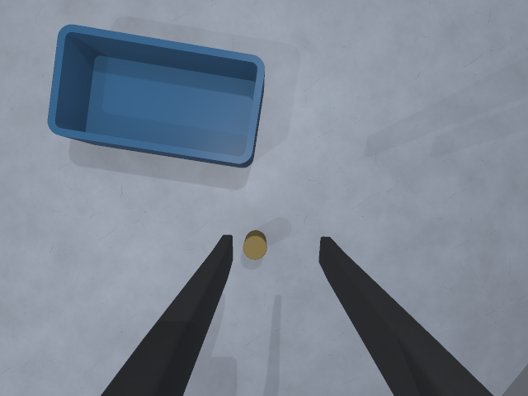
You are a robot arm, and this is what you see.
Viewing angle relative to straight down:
2°
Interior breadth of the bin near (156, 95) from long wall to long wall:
10.8 cm
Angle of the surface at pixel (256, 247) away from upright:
90°
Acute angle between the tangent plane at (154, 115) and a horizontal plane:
0°
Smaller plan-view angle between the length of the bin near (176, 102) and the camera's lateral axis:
9°
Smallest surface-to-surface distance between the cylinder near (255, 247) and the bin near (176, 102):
8.8 cm
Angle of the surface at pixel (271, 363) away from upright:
90°
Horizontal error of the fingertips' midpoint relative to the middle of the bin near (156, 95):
19.7 cm
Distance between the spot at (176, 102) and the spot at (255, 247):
21.6 cm
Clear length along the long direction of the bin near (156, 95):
21.8 cm
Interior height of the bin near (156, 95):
4.5 cm
